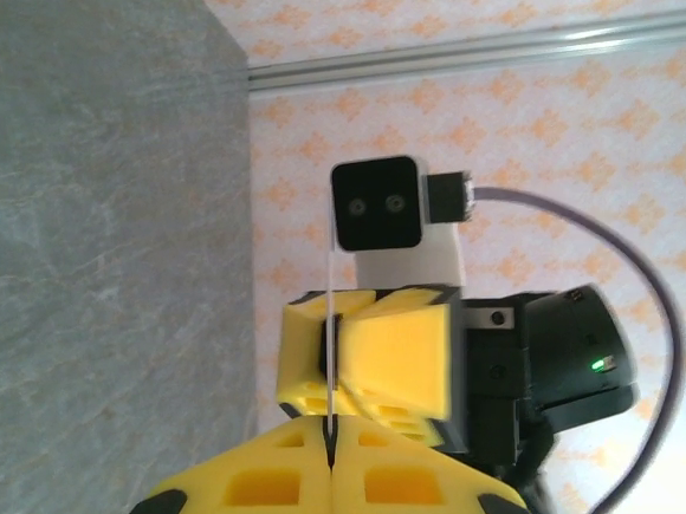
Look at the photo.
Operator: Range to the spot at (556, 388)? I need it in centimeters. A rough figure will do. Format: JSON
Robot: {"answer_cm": 25}
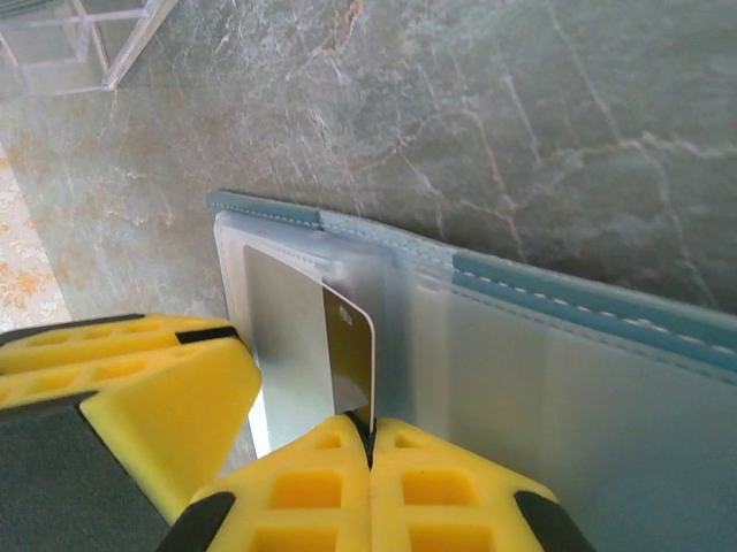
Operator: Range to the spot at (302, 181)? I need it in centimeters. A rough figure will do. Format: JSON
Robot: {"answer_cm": 11}
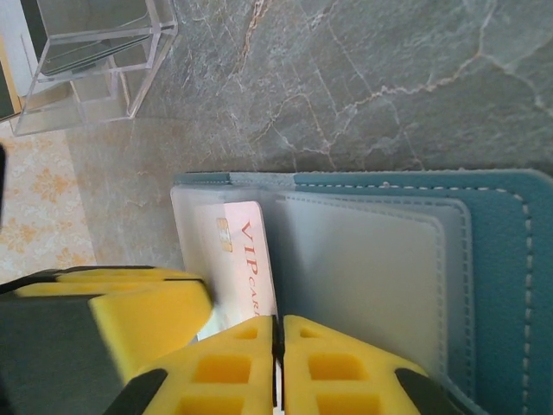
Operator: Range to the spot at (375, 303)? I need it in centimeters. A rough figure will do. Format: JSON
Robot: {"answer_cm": 8}
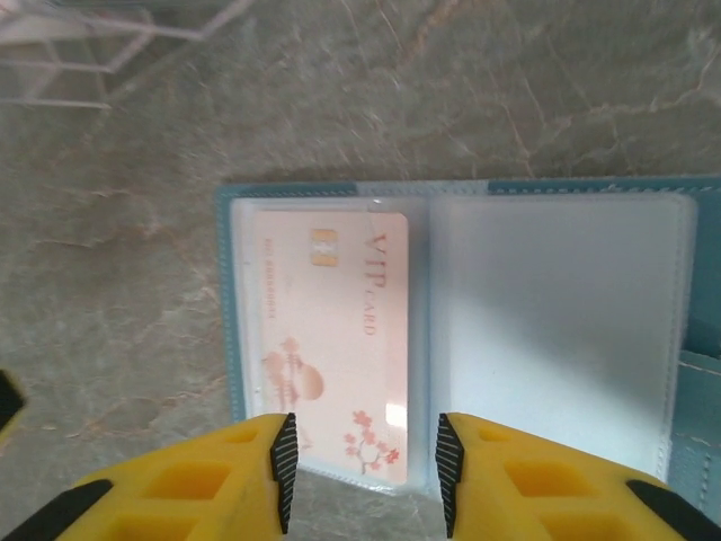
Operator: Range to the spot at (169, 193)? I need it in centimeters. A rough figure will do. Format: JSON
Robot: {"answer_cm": 18}
